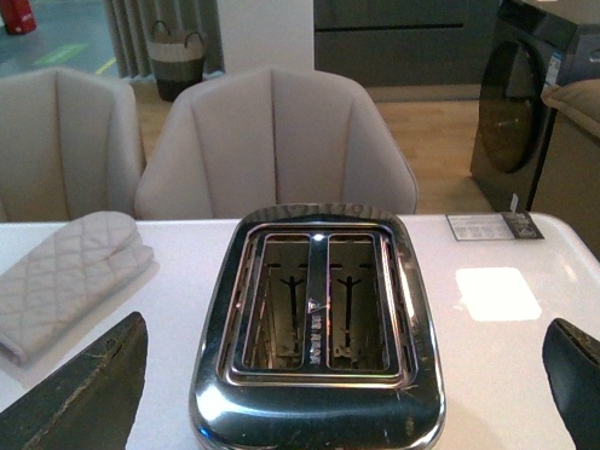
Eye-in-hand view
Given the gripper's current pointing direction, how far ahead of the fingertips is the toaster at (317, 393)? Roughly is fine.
5 in
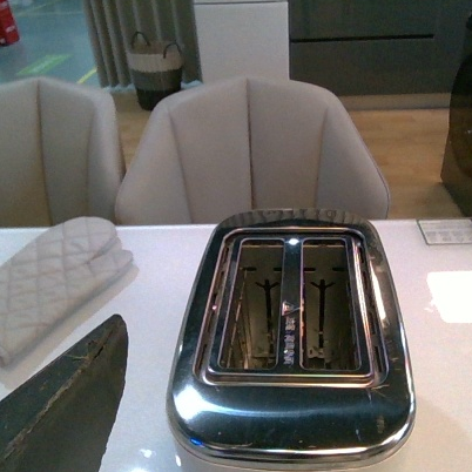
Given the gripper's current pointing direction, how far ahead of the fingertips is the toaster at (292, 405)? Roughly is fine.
4 in
